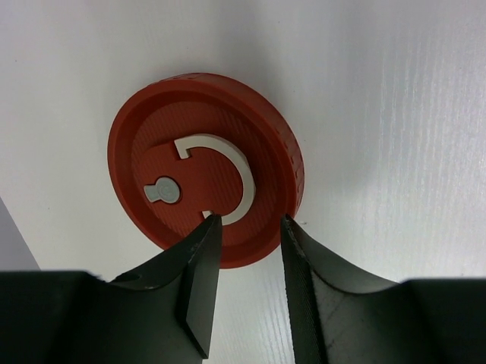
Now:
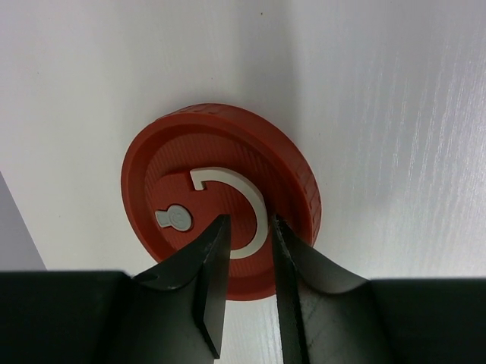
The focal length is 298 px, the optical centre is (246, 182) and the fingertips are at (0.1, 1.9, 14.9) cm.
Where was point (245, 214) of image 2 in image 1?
[231, 179]
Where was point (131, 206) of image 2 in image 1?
[120, 184]
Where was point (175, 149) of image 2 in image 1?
[159, 119]
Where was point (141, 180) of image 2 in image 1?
[128, 156]
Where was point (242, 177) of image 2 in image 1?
[227, 141]
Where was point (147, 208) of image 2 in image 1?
[136, 184]
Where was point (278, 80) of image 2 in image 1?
[252, 44]
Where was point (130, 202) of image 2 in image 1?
[118, 180]
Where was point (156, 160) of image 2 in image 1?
[140, 133]
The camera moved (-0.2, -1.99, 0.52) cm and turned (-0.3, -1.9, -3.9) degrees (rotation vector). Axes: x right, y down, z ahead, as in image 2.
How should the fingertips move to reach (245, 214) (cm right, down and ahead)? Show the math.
Match in image 1: (231, 179)
Lens distortion: small
Corrected for the turn = (231, 179) rotated by (0.3, 1.9, 3.9) degrees = (241, 177)
Parallax in y = 177 - 214 = -37 px
Pixels from centre = 177 - 182 = -5 px
Depth = (focal length * move down - pixels from centre * move ahead) / parallax = (298 * (-1.99) - (-5) * 0.52) / (-37) = (-593.02 - (-2.6)) / (-37) = -590.42 / (-37) = 16.0 cm
Right of the camera = (x - centre x) * depth / focal length = (245 - 246) * 16.0 / 298 = -0.1 cm
Down from the camera = (y - centre y) * depth / focal length = (214 - 182) * 16.0 / 298 = 1.7 cm
Offset = (right, down, depth) - fingertips = (-0.1, 1.7, 16.0) - (0.1, 1.9, 14.9) = (-0.2, -0.2, 1.1) cm
Would closing now pinch that exact spot? maybe
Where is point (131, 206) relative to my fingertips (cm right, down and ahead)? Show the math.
Match in image 1: (120, 184)
Lens distortion: small
Corrected for the turn = (120, 184) rotated by (0.3, 1.9, 3.9) degrees = (132, 174)
Parallax in y = 174 - 206 = -32 px
Pixels from centre = 174 - 182 = -8 px
Depth = (focal length * move down - pixels from centre * move ahead) / parallax = (298 * (-1.99) - (-8) * 0.52) / (-32) = (-593.02 - (-4.16)) / (-32) = -588.86 / (-32) = 18.4 cm
Right of the camera = (x - centre x) * depth / focal length = (131 - 246) * 18.4 / 298 = -7.1 cm
Down from the camera = (y - centre y) * depth / focal length = (206 - 182) * 18.4 / 298 = 1.5 cm
Offset = (right, down, depth) - fingertips = (-7.1, 1.5, 18.4) - (0.1, 1.9, 14.9) = (-7.2, -0.4, 3.5) cm
Would closing now pinch that exact spot? no
